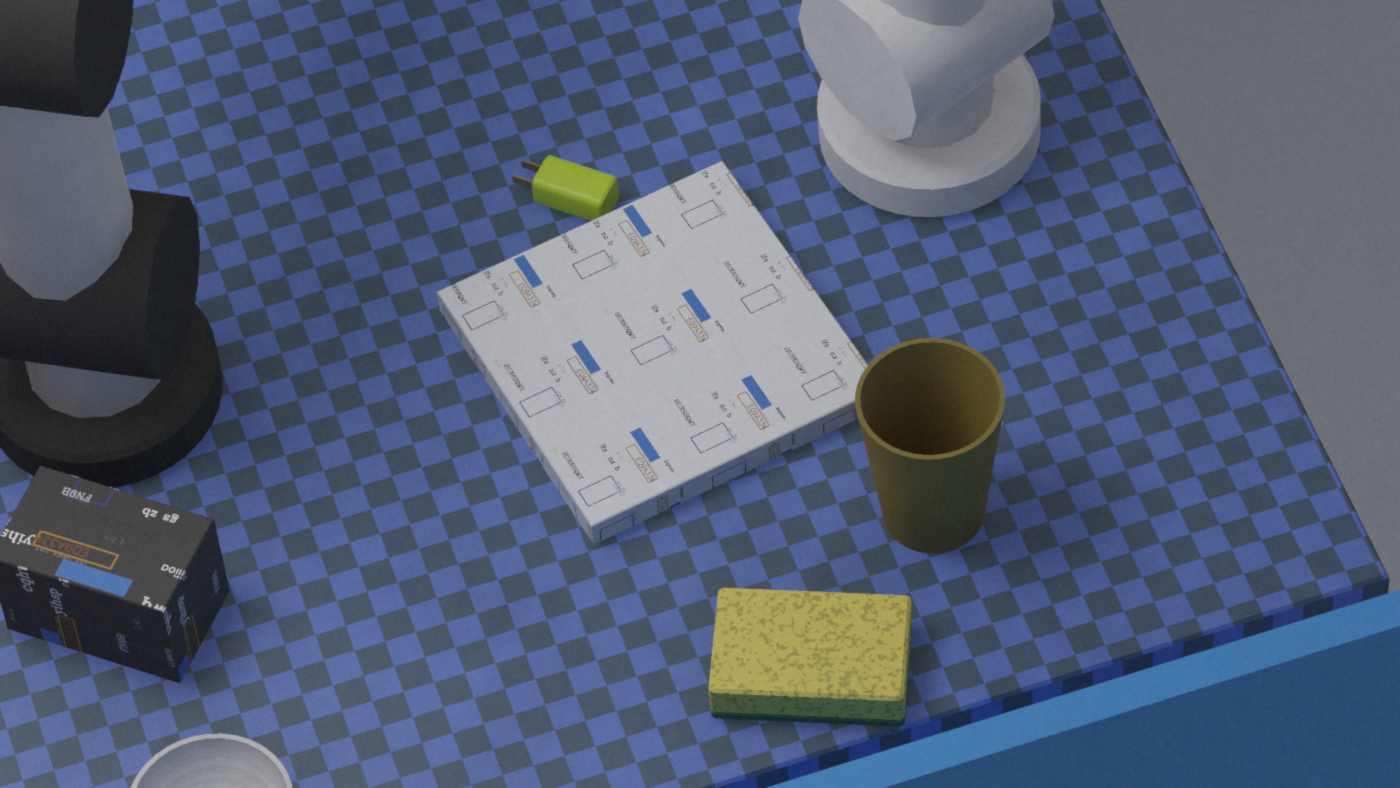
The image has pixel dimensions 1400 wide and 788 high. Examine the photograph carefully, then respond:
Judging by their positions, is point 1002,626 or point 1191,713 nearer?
point 1191,713

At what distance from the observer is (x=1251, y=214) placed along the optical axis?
14.010ft

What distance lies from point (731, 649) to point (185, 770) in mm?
316

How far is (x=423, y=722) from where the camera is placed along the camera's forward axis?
10.112 feet

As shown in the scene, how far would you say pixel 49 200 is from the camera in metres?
3.004

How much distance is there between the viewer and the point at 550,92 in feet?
10.995

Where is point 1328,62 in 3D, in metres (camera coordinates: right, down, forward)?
(0.506, -0.267, 4.357)

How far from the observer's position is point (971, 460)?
10.004ft

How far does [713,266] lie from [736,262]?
14mm

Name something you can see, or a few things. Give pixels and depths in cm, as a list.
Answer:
- cup (931, 439): 314.2 cm

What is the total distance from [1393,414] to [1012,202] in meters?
0.942

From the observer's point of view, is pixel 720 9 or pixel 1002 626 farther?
pixel 720 9

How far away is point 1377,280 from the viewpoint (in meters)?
4.225

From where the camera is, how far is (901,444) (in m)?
3.138

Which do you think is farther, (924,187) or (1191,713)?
(924,187)

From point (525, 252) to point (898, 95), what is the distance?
249mm

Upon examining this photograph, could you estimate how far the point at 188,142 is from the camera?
334.3cm

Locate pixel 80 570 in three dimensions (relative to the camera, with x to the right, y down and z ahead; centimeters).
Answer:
(-35.1, 10.0, 306.6)
